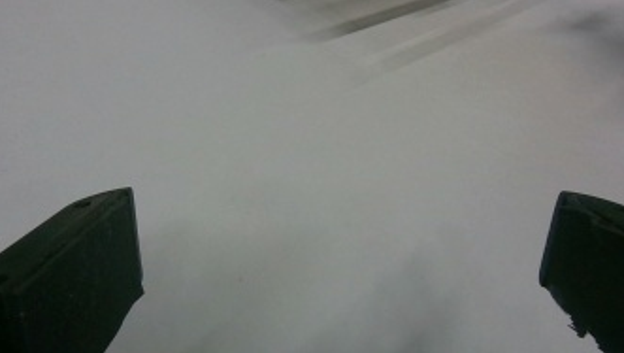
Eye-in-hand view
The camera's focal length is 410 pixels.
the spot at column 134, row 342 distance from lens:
11.5 cm
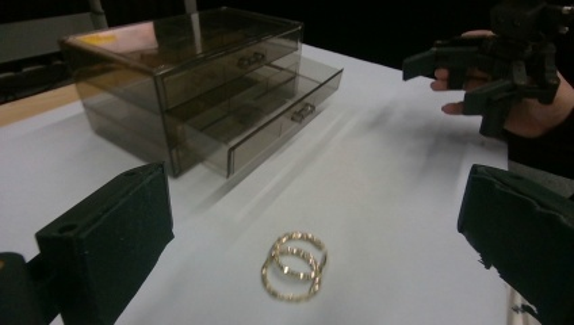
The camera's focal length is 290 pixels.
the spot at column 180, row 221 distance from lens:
24.9 cm
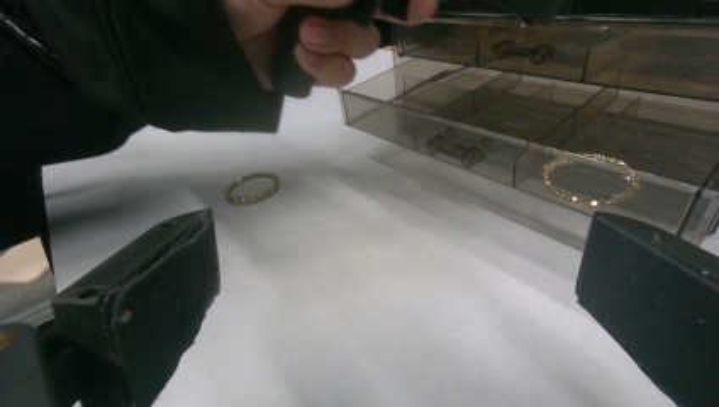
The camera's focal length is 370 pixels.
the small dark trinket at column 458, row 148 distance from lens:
21.5 cm
